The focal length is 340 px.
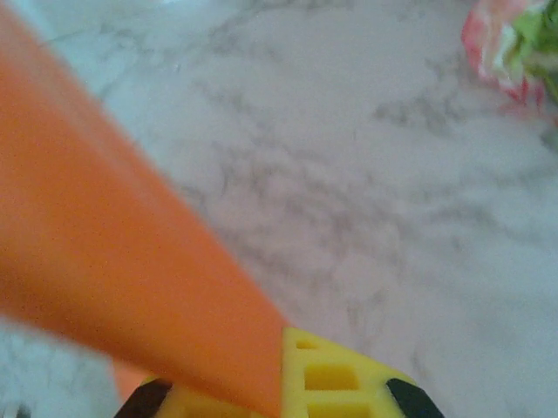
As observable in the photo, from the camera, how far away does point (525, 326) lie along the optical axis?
0.665ft

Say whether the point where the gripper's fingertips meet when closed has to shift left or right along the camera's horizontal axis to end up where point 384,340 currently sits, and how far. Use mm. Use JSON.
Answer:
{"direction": "right", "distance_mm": 72}

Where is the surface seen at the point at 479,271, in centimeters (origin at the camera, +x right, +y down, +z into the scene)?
(12.8, 3.8, 21.8)

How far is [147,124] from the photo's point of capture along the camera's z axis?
0.385 m

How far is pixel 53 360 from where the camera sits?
0.380m

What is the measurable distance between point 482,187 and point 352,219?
89mm

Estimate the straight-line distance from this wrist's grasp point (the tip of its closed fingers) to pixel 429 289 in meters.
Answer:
0.169

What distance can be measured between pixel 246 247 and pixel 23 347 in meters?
0.327

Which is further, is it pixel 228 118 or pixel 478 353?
pixel 228 118

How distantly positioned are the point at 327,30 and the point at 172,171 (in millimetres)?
202

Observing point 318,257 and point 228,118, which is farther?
point 228,118

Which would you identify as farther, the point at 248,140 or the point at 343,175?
the point at 248,140

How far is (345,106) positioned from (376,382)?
25.2 cm

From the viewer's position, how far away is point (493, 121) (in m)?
0.231

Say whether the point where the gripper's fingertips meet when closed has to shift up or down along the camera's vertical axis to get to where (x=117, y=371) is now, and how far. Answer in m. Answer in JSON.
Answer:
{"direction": "down", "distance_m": 0.122}

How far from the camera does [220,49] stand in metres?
0.358

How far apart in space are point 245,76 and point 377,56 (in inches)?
5.02

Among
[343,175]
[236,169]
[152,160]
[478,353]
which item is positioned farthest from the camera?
[152,160]

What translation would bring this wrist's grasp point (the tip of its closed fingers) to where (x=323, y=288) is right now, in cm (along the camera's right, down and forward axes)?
(3.3, 2.2, 16.8)

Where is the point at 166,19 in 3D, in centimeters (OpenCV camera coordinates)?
(-13.4, -23.1, 40.7)

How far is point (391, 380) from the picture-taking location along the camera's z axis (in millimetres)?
64

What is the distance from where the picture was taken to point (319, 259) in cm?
26.7

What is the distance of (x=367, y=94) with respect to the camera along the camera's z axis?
0.276 metres

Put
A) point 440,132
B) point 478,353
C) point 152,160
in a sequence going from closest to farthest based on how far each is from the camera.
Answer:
point 478,353 → point 440,132 → point 152,160

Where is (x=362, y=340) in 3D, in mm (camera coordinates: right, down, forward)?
(59, 91, 241)

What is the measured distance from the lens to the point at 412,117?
256 millimetres

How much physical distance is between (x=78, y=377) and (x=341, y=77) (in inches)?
15.63
